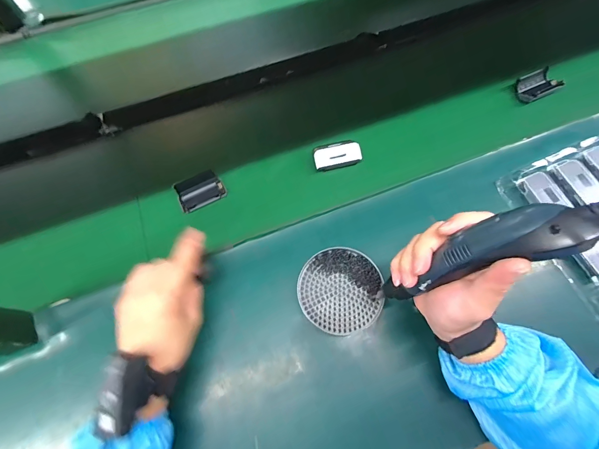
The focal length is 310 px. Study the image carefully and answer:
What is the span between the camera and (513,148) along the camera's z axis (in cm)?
48.6

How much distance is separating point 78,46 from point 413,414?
1.008m

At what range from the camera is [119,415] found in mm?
266

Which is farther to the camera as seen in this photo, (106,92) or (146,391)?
(106,92)

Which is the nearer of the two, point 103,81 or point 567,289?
point 567,289

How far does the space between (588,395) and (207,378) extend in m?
0.411

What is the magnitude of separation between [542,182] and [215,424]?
1.815 feet

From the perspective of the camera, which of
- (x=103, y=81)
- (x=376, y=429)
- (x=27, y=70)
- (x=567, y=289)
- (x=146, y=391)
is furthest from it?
(x=103, y=81)

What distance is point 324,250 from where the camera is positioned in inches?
16.95

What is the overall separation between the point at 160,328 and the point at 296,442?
216 mm

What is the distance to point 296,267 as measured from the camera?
0.430 metres

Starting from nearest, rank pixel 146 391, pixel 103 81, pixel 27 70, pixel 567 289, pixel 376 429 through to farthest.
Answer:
1. pixel 146 391
2. pixel 376 429
3. pixel 567 289
4. pixel 27 70
5. pixel 103 81

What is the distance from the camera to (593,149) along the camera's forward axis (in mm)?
463

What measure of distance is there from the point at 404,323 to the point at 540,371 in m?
0.153

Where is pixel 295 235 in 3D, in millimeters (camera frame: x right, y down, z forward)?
(-5, 15, 437)

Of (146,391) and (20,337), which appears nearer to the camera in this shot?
(146,391)

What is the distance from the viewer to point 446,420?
1.224ft

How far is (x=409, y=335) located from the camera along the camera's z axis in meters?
0.415

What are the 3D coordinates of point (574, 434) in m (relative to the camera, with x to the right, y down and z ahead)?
(0.261, 0.200, 0.290)

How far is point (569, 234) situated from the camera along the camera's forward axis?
0.681ft

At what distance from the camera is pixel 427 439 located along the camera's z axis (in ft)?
1.208

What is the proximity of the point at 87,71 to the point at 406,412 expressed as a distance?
3.248 feet

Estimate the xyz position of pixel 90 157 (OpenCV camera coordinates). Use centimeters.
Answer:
(-41.7, -13.3, 60.9)
